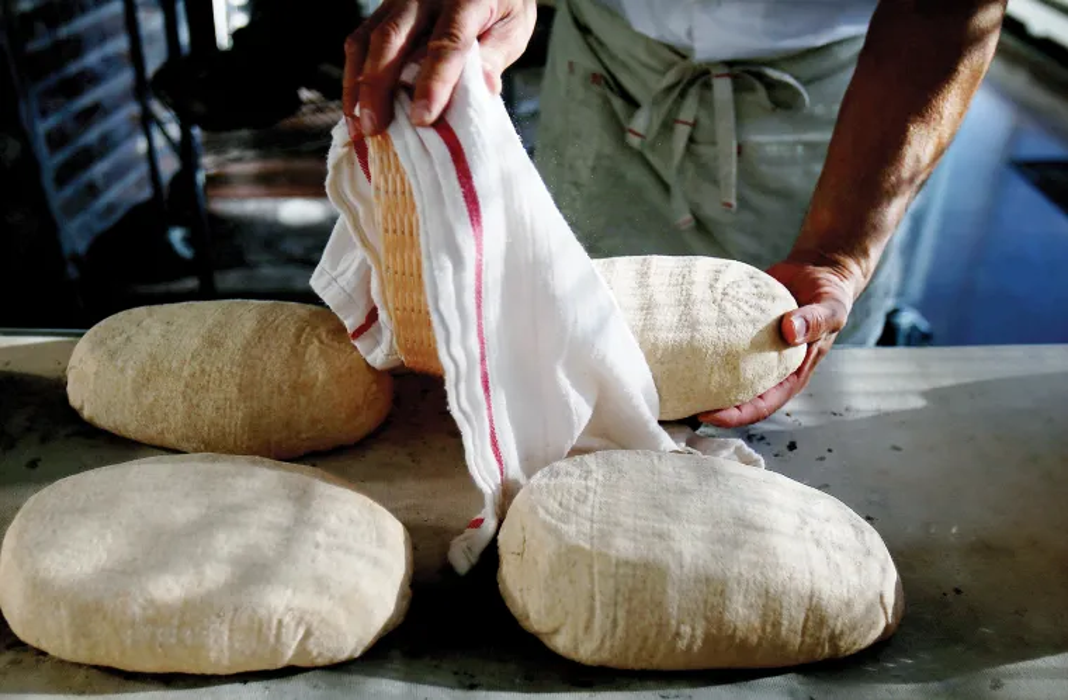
Of the spot at (x=786, y=3) and the raw dough loaf seen at (x=690, y=564), the one nearer the lens is the raw dough loaf seen at (x=690, y=564).
From the viewpoint, the spot at (x=724, y=201) is farther than the spot at (x=669, y=399) by approximately 275 millimetres.
The distance separating the white cloth seen at (x=493, y=304) and the raw dough loaf seen at (x=690, y=564) is roughly 224 millimetres.
Between the spot at (x=786, y=3) and the spot at (x=669, y=399), the distance is 430 millimetres.
The white cloth seen at (x=493, y=304) appears at a camera distance of 955 millimetres.
In camera coordinates, the spot at (x=922, y=422) has a depth of 1157 millimetres.
In the real scene, the spot at (x=724, y=201) and the spot at (x=922, y=422) are separated by 318 millimetres, point to point.
